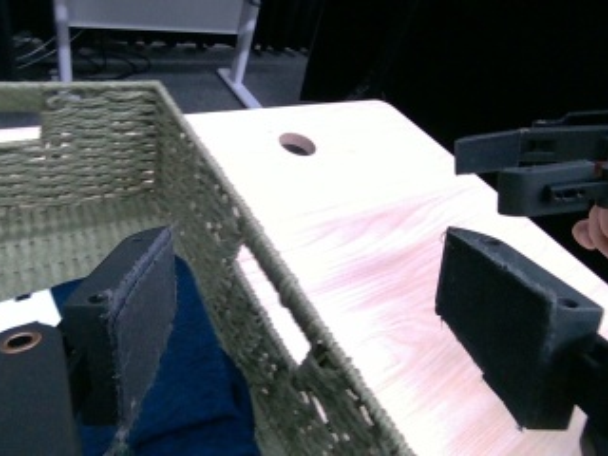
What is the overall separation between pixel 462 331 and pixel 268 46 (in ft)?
8.619

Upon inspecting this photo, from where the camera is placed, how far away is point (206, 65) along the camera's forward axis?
6.802ft

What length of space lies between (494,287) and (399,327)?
0.303 metres

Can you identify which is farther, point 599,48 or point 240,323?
point 599,48

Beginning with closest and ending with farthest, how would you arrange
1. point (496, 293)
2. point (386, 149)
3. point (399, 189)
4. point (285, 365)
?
point (496, 293), point (285, 365), point (399, 189), point (386, 149)

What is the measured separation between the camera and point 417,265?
0.442 meters

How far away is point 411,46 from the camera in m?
1.626

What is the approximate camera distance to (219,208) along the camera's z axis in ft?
0.864

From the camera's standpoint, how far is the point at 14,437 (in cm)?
4.3

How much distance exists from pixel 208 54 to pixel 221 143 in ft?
6.306

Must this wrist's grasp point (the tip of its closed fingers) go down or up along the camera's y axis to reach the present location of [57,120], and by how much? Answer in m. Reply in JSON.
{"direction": "up", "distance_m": 0.086}

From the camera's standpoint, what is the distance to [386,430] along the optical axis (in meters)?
0.176

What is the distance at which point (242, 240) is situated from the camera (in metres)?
0.253

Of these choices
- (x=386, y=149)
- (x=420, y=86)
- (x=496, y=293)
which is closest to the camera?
(x=496, y=293)

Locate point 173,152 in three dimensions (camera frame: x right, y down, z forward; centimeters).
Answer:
(-10.0, -5.8, 31.0)

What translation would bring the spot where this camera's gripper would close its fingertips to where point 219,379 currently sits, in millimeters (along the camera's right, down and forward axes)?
(-51, 82, 127)

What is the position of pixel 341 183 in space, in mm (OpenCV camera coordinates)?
(44, -54, 505)

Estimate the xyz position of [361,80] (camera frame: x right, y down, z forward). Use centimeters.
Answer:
(24.3, -62.6, 177.6)

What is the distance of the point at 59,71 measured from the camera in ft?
4.797

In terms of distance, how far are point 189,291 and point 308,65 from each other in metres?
1.566

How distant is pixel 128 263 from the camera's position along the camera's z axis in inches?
3.01

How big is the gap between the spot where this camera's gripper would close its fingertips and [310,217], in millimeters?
328

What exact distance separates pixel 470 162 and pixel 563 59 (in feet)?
4.005

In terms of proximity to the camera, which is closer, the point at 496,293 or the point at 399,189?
the point at 496,293

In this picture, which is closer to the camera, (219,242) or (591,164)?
(591,164)

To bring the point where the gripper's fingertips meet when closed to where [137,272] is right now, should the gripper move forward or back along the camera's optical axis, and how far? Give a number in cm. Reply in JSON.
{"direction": "back", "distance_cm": 3.8}

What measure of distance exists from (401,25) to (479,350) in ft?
5.647
